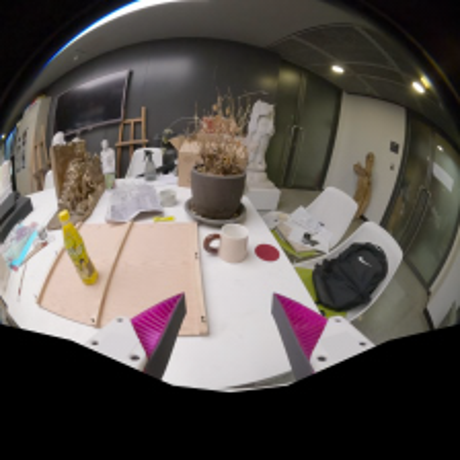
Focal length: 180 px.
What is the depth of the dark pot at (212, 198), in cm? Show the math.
True span: about 19.5 cm
Edges: (192, 193), (241, 197)
Apparent span = sqrt((241 - 192)^2 + (197 - 193)^2) = 49 px
Depth = focal length * true span / apparent span = 180 * 19.5 / 49 = 71.6 cm
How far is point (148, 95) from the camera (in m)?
1.799
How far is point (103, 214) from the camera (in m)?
0.695
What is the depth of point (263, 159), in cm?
246.4
